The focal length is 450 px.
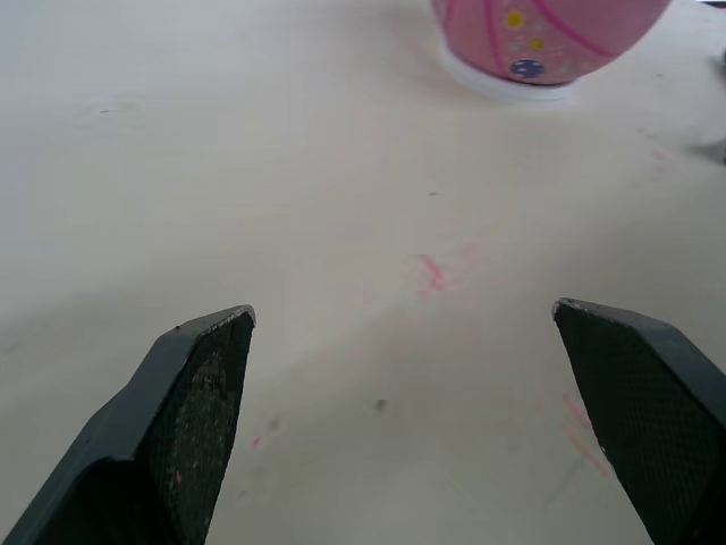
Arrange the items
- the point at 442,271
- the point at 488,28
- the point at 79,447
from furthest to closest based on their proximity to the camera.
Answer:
the point at 488,28
the point at 442,271
the point at 79,447

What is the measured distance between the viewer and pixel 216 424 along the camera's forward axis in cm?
7.7

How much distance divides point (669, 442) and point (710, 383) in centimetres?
1.1

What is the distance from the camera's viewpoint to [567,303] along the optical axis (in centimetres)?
9.9

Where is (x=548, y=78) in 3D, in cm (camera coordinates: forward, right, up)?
(33.3, 14.2, 14.6)

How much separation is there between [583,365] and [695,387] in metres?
0.031

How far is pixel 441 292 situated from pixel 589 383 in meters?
0.108

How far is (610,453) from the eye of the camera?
8.2cm

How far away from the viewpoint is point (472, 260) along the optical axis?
0.215 metres

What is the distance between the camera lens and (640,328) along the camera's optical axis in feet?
0.243

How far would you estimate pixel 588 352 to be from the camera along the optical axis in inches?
3.57

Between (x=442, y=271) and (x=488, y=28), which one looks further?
(x=488, y=28)

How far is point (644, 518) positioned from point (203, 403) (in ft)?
0.246

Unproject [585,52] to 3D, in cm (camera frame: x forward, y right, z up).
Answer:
(30.4, 15.6, 15.2)

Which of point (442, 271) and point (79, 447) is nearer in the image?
point (79, 447)

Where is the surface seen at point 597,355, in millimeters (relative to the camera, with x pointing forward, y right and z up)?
(87, 46, -17)

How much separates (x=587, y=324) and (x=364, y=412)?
3.24 inches

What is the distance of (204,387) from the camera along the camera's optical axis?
0.072 m

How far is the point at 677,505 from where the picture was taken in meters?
0.064

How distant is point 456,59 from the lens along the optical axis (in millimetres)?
355

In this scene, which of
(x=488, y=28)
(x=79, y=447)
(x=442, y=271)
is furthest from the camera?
(x=488, y=28)

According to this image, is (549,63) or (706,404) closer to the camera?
(706,404)
